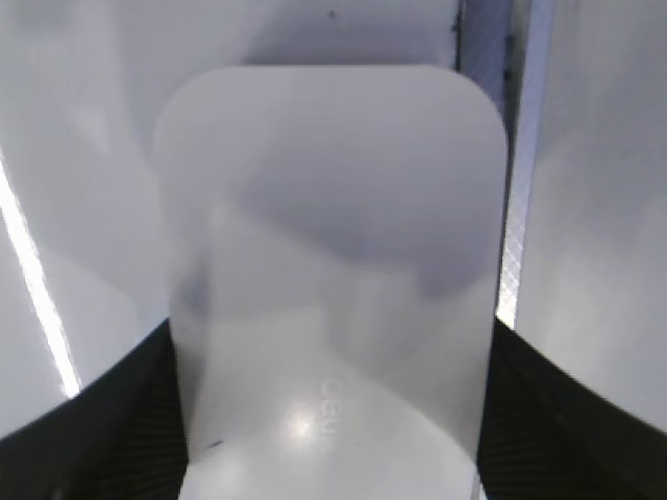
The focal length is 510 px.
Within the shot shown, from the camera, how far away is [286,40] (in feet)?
0.36

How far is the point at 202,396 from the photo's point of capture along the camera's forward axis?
10.5 cm

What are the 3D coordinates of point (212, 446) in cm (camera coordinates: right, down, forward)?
(-2.6, 4.5, 10.7)

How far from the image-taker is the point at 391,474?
0.11 metres

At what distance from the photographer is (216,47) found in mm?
110

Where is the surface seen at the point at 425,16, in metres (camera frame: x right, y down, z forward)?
(0.019, -0.045, 0.108)

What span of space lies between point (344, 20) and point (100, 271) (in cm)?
8.8

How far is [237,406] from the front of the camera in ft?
0.34

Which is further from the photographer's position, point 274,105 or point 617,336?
point 617,336

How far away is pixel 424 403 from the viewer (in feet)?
0.34

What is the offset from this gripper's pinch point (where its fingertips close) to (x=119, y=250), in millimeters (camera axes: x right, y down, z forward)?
(-54, -20, 11)

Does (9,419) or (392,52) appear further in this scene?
(9,419)

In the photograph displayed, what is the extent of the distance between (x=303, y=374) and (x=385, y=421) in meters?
0.02

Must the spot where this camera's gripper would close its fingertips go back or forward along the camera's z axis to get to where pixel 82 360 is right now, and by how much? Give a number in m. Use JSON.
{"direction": "forward", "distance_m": 0.027}

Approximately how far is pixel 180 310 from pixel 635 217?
0.11m

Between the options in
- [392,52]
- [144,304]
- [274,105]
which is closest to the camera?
[274,105]

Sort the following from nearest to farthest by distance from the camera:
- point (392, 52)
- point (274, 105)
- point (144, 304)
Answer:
point (274, 105) < point (392, 52) < point (144, 304)

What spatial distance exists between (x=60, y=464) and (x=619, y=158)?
5.03 inches

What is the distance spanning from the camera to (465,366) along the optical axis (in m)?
0.10

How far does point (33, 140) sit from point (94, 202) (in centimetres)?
1.9

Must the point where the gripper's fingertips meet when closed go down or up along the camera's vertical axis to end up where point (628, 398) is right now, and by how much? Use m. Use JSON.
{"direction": "down", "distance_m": 0.026}

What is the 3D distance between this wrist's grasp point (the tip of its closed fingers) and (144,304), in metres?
0.05

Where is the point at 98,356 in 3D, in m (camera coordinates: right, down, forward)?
(-0.068, 0.036, 0.147)

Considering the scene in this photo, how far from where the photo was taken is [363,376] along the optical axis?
103 mm

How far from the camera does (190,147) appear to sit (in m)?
0.09

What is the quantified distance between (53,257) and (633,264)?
0.499 feet
